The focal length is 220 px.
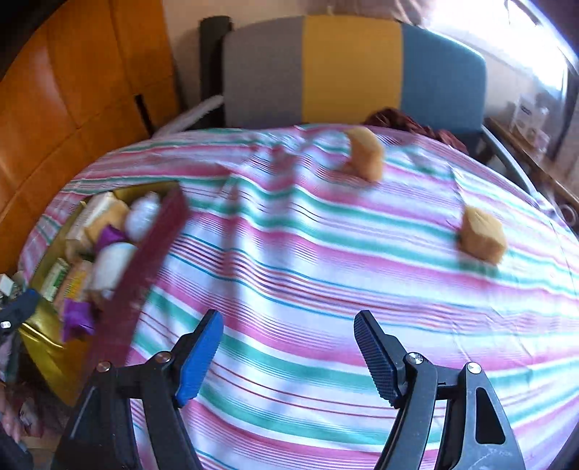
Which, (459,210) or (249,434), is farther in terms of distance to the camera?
(459,210)

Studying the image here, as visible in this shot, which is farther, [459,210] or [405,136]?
[405,136]

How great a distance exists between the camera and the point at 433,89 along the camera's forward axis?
50.7 cm

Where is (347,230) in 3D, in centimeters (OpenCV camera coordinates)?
(6.3, -2.3, 23.0)

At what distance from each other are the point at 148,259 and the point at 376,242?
0.229 metres

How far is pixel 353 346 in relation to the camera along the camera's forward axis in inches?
6.25

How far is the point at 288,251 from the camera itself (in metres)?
0.210

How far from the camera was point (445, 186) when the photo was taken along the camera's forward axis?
10.68 inches

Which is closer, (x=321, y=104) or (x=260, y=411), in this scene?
(x=260, y=411)

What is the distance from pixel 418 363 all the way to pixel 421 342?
115 millimetres

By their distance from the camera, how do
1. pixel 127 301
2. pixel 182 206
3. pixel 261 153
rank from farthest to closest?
pixel 261 153 > pixel 182 206 > pixel 127 301

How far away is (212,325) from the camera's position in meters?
0.100

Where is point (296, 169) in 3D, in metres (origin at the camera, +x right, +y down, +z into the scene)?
(0.011, -0.110, 0.277)

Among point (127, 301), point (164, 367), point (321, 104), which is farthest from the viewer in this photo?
point (321, 104)

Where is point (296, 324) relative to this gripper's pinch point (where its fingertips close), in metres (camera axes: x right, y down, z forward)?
(0.006, 0.021, 0.042)

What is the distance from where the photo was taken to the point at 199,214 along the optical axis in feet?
0.851

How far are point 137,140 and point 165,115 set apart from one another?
0.247 m

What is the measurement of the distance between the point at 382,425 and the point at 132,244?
29.6 centimetres

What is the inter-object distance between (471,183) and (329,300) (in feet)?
1.130

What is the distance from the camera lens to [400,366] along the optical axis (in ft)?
0.216

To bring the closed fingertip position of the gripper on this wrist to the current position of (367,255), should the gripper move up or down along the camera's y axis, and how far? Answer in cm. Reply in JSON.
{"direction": "up", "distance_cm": 3.4}

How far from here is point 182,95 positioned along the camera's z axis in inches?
40.81

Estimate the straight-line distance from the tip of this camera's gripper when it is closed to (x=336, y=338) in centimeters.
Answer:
5.9

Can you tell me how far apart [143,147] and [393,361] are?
2.233 ft

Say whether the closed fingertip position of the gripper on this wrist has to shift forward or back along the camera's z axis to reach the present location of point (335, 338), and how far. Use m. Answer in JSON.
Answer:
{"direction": "forward", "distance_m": 0.034}

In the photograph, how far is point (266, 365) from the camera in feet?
0.495

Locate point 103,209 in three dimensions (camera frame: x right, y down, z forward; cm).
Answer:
(-27.6, -6.5, 24.3)
